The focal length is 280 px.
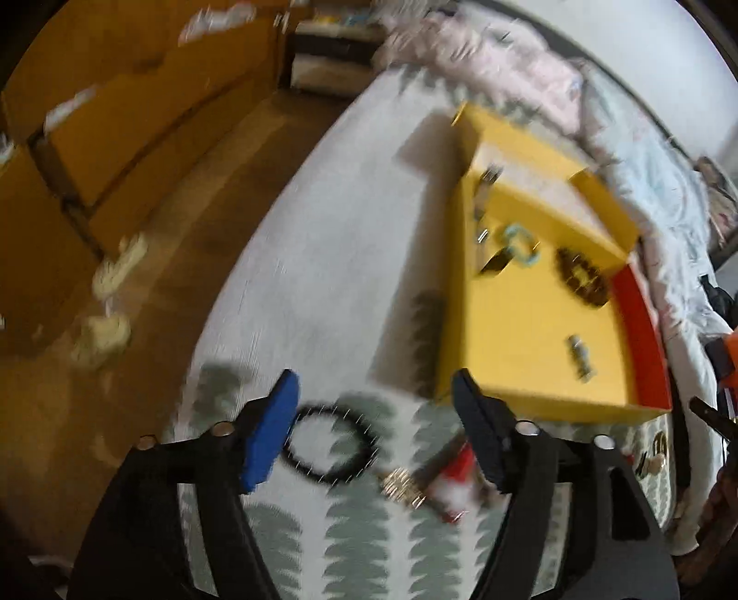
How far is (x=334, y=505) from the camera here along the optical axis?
6.38 inches

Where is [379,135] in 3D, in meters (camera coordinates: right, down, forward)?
(0.014, -0.261, 0.398)

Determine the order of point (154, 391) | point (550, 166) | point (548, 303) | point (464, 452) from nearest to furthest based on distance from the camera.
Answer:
point (464, 452)
point (548, 303)
point (550, 166)
point (154, 391)

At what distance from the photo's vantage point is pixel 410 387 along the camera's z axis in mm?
217

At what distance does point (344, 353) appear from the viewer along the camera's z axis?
223 millimetres

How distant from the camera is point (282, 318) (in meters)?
0.236

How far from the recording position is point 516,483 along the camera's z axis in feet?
0.172

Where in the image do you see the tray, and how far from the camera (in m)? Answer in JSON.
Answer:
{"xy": [530, 331], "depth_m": 0.264}

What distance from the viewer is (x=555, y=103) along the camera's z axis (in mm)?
644

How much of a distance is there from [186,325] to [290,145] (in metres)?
0.815

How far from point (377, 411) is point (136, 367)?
71.1cm

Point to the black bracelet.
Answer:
(329, 445)

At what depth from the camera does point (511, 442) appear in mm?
67

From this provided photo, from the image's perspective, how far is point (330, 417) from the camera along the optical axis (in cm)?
19.8

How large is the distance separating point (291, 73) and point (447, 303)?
5.182 ft

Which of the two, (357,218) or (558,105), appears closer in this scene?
(357,218)

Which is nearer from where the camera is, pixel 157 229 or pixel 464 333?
pixel 464 333

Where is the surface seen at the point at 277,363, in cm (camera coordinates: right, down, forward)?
(-7.5, 5.0, 21.6)

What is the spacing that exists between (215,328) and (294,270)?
0.308 ft
